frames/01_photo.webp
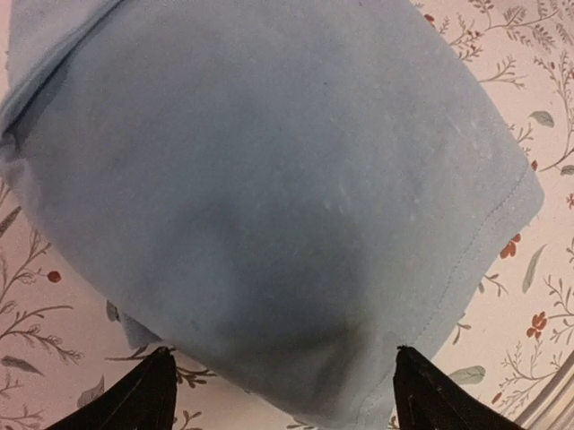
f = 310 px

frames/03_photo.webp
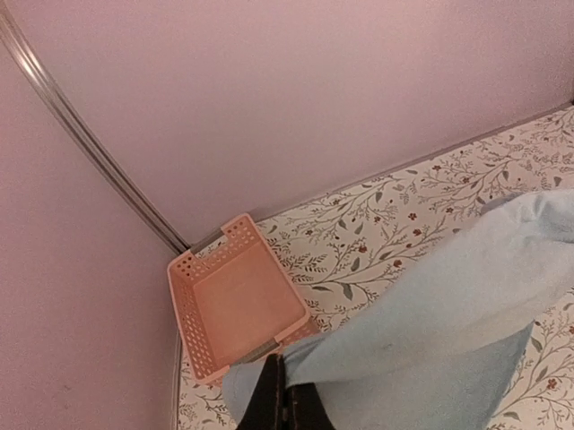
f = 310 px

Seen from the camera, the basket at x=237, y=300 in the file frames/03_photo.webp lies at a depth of 576 millimeters.
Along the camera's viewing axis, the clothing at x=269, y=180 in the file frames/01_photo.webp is 119 millimeters out.
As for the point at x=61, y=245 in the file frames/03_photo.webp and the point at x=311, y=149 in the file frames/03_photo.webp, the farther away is the point at x=311, y=149 in the file frames/03_photo.webp.
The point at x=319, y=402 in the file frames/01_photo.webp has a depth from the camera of 119 millimeters.
